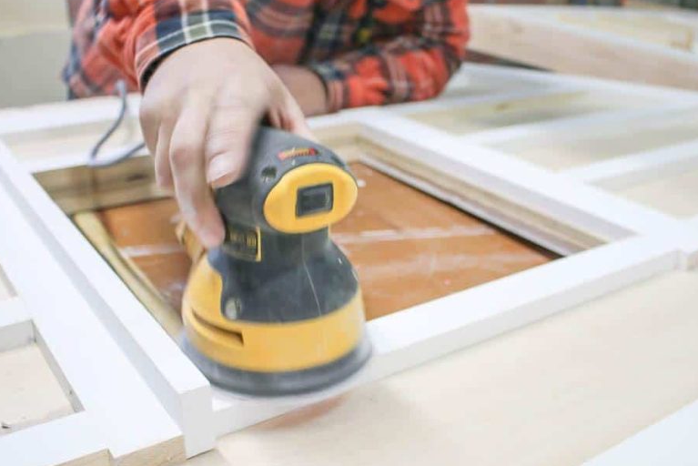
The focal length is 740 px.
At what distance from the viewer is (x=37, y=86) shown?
7.07 ft

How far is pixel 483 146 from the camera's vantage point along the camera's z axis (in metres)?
1.02

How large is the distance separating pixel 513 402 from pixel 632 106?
3.04ft

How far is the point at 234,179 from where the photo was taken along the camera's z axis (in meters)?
0.48

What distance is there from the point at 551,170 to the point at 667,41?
3.08 feet

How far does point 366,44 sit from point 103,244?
0.79m

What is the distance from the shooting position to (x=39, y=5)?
204 cm

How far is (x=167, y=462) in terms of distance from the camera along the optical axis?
0.45 m

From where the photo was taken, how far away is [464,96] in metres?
1.32

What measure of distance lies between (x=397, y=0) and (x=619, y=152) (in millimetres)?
498

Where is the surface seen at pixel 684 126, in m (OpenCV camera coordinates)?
(0.55, -0.17, 1.20)

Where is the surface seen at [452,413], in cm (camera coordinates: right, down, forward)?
(7, 12, 50)

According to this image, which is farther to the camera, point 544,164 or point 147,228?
point 544,164

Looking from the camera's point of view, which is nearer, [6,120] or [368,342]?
[368,342]

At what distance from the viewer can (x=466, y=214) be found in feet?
2.96

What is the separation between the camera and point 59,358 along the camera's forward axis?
20.2 inches

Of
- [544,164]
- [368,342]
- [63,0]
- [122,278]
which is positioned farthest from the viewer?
[63,0]

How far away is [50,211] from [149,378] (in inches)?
11.9

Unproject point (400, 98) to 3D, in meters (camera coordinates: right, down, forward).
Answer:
(0.09, -0.22, 1.24)

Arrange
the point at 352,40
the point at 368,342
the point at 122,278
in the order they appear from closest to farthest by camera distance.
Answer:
the point at 368,342, the point at 122,278, the point at 352,40

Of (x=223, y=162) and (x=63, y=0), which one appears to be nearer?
(x=223, y=162)

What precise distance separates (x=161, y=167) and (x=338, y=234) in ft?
0.96

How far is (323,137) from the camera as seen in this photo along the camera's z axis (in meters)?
1.05
